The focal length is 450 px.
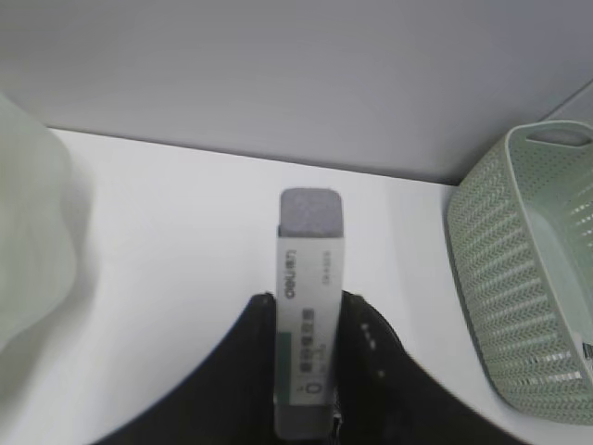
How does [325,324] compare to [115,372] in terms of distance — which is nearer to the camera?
[325,324]

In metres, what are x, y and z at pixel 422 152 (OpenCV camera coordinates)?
(0.105, -0.045, 0.383)

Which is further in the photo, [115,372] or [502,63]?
[502,63]

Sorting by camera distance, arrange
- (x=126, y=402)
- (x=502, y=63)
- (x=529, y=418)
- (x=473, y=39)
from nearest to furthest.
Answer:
(x=126, y=402), (x=473, y=39), (x=502, y=63), (x=529, y=418)

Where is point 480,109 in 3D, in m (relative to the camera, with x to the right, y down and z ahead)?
(0.136, -0.072, 0.339)

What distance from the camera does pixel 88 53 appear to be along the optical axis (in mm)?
262

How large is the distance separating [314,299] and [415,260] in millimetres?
280

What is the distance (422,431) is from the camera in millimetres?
63

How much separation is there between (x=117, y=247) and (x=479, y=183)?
0.866 feet

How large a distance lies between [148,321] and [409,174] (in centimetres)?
25.4

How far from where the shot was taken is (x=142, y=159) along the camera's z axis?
12.85 inches

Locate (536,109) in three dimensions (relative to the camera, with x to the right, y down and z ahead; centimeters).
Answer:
(18.0, -7.2, 34.4)

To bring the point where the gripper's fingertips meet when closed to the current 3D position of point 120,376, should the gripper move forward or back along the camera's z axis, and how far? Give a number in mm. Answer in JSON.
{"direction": "forward", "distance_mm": 138}

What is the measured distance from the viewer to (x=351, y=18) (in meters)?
0.254

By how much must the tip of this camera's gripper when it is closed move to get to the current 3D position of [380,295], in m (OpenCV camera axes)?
(0.060, 0.031, 0.220)

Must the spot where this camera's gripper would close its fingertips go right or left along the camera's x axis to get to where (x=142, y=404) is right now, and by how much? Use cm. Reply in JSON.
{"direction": "left", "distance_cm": 8.8}

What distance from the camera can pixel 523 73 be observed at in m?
0.308

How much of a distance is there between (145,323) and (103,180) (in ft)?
0.336

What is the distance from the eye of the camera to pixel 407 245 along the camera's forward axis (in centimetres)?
37.2

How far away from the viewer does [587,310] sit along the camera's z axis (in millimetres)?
400

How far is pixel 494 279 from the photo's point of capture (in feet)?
1.056

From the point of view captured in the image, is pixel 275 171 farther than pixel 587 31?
Yes

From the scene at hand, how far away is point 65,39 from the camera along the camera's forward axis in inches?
9.98

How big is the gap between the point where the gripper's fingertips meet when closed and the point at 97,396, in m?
0.184

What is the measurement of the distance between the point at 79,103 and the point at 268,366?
262mm

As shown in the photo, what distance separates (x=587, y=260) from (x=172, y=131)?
0.373 metres

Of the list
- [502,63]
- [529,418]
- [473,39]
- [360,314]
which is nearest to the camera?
[360,314]
